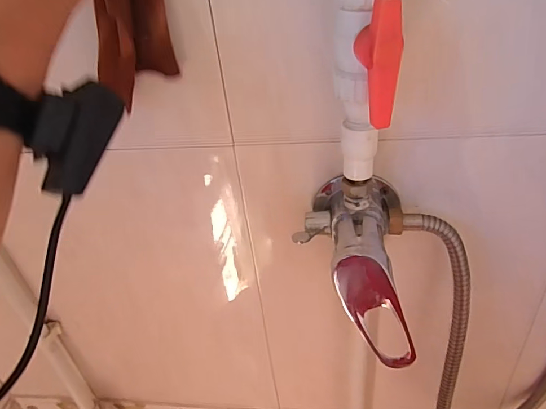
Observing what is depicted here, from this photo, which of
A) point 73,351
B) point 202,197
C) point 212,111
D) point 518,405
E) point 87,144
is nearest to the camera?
point 87,144

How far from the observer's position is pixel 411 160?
37.2 cm

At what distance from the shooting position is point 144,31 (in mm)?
316

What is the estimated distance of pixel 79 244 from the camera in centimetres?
46.7

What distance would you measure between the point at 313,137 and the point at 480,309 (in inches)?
11.12

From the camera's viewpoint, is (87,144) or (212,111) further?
(212,111)

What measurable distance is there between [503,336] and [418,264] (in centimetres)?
15.7

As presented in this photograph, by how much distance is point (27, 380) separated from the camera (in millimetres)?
728

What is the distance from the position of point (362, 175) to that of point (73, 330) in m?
0.469

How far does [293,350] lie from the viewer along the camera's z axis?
0.550m

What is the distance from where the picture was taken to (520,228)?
39.8cm

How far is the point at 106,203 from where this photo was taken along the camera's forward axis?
0.425m

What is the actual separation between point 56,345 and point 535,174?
606mm

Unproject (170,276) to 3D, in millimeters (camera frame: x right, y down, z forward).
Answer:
(-122, 86, 497)

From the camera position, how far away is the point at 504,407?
553mm

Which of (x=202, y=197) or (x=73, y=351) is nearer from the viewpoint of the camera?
(x=202, y=197)

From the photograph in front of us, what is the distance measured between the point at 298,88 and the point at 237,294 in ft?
0.867

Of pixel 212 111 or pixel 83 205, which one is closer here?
pixel 212 111

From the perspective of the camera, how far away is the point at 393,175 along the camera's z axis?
0.379 metres

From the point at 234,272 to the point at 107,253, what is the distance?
146 mm

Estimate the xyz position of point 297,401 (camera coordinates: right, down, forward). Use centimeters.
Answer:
(3.6, 29.2, 61.9)

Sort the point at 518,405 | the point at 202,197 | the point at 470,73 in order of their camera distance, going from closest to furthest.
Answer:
1. the point at 470,73
2. the point at 202,197
3. the point at 518,405

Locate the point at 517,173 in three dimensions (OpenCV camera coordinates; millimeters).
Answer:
(214, -27, 368)
